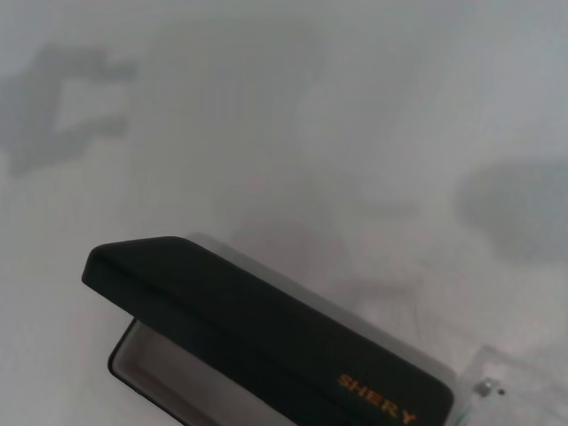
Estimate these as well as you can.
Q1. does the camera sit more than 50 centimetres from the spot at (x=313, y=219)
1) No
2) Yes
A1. 1)

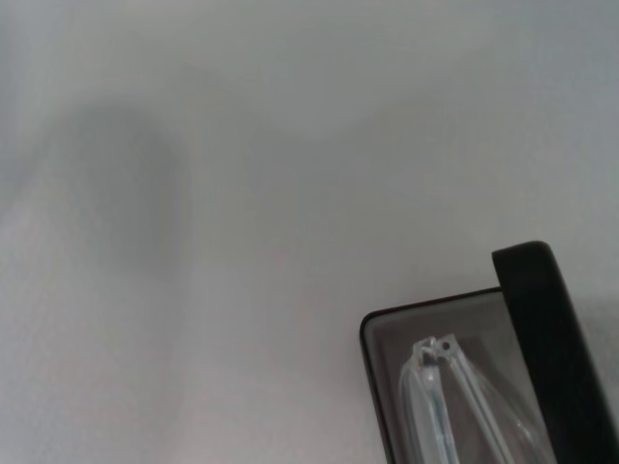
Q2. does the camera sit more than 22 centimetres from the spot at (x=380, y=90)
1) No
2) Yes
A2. 2)

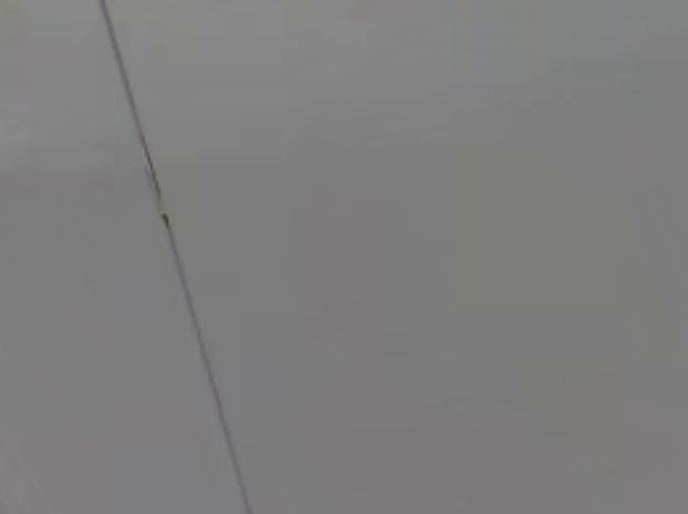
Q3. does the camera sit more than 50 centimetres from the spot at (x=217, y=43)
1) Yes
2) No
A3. 1)

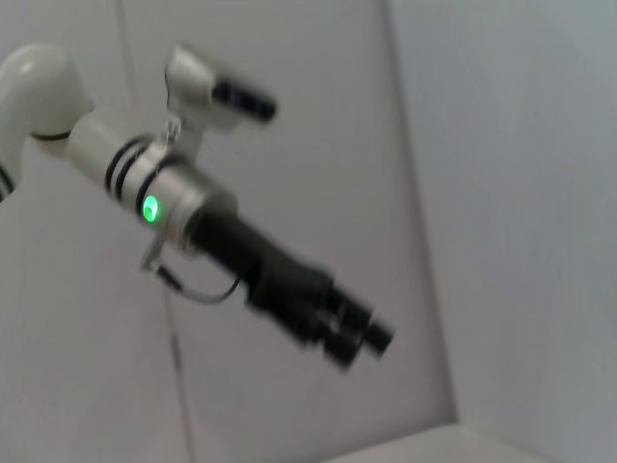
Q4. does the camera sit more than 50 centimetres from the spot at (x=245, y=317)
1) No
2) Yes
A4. 2)

